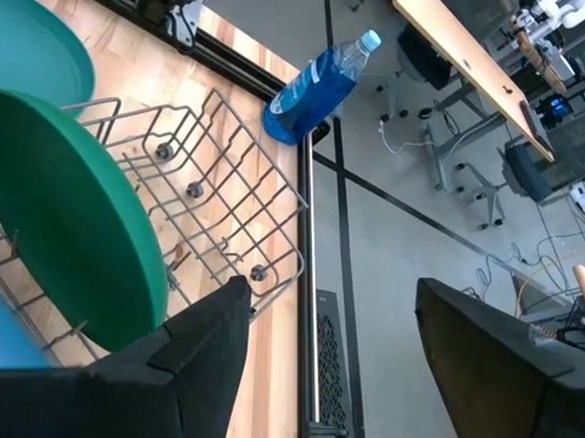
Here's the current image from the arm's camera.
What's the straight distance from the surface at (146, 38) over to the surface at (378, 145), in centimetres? about 230 cm
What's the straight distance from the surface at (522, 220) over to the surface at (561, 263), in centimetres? about 65 cm
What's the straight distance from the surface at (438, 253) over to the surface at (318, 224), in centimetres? about 112 cm
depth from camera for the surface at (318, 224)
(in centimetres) about 204 cm
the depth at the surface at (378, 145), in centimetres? about 283 cm
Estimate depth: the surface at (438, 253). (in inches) about 107 in
